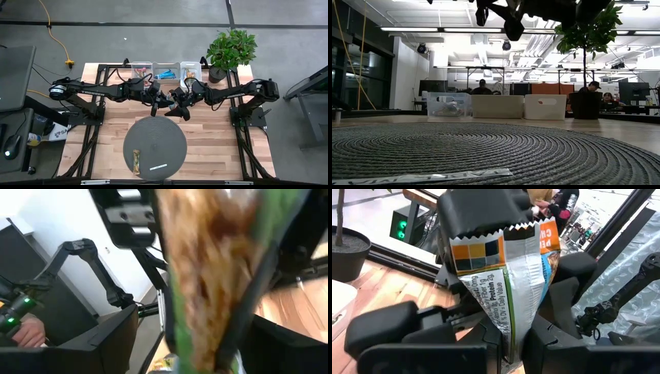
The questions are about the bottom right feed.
Query: I want to know how far the granola bar seen at [506, 291] is from point [398, 341].
Result: 79 mm.
Query: What's farther from the viewpoint: point [630, 254] or the granola bar seen at [506, 291]?
Result: Point [630, 254].
Query: What's the camera's distance to point [398, 341]?
Result: 100 mm.
